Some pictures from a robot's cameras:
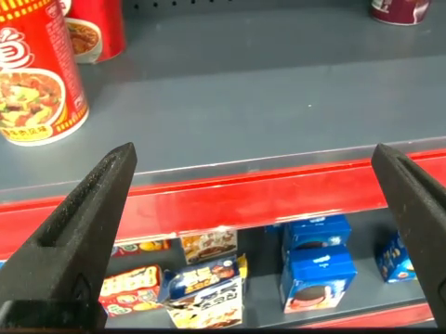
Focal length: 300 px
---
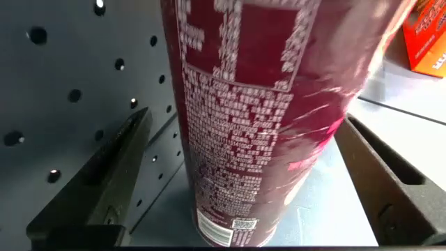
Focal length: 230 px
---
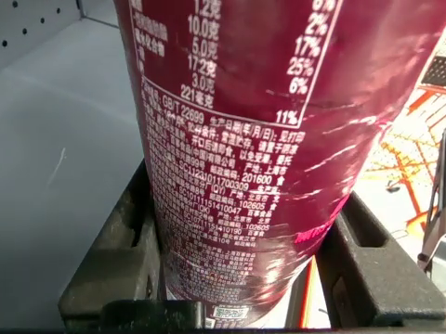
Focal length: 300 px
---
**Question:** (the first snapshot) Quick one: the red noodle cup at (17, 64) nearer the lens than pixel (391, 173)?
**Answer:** No

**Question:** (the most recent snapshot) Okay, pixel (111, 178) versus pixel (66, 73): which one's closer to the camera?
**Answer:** Pixel (111, 178)

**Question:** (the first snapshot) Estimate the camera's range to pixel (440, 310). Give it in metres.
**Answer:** ~0.081 metres

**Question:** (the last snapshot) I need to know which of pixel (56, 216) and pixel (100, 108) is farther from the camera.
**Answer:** Pixel (100, 108)

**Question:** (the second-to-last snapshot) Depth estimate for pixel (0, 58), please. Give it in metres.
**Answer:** ~0.064 metres

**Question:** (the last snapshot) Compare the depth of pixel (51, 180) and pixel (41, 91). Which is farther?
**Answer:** Pixel (41, 91)

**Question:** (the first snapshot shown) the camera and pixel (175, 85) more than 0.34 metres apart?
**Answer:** No

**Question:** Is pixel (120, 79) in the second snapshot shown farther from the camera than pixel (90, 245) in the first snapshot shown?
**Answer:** Yes

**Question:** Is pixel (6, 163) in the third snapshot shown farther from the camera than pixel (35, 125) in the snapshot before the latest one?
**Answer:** Yes

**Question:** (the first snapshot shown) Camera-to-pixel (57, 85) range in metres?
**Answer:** ~0.209 metres

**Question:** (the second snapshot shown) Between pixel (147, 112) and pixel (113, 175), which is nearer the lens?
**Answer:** Pixel (113, 175)

